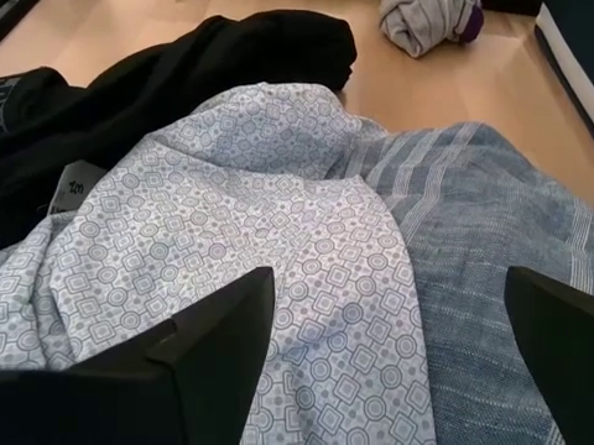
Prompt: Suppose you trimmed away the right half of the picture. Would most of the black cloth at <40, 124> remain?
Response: yes

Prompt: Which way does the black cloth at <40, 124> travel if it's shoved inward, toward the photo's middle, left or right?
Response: right

